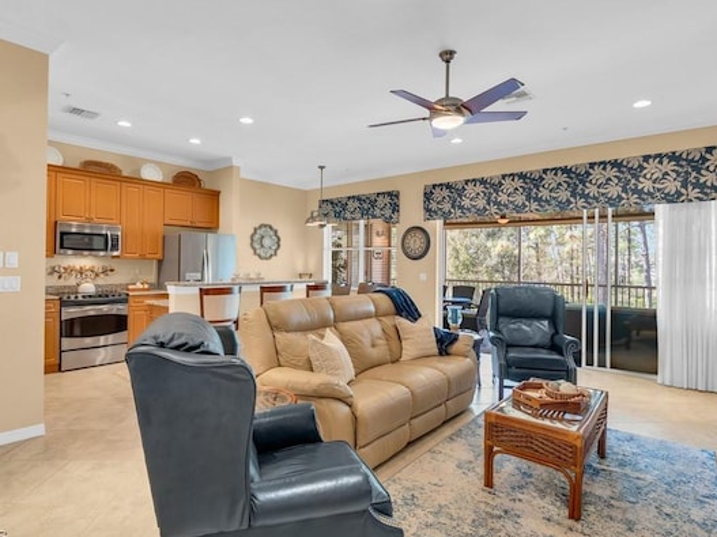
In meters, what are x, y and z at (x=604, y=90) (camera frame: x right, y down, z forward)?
(2.17, -1.57, 3.74)

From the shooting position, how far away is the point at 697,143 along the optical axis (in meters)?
4.46

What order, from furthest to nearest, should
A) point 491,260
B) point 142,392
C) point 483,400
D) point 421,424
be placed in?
point 491,260, point 483,400, point 421,424, point 142,392

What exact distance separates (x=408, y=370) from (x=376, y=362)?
0.32m

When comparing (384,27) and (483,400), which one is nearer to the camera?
(384,27)

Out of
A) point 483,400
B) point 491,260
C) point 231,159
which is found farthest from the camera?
point 491,260

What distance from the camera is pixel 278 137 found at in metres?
5.25

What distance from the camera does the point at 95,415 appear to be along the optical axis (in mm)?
3474

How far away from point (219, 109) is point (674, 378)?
5.61 m

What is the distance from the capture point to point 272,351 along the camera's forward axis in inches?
111

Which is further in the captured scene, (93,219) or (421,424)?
(93,219)

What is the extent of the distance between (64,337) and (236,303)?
2.04 m

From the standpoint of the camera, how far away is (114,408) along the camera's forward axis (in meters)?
3.65

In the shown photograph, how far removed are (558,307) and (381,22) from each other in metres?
3.09

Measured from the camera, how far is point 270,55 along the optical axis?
314 cm

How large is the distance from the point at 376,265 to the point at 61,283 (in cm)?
469

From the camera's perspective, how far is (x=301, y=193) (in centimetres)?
813

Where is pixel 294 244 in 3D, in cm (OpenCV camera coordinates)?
(-123, -47, 803)

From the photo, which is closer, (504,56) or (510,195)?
(504,56)

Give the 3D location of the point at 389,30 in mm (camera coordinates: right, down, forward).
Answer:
(208, -1600, 2809)

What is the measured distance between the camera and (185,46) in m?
3.03

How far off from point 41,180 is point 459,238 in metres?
6.72

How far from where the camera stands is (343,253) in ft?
26.1
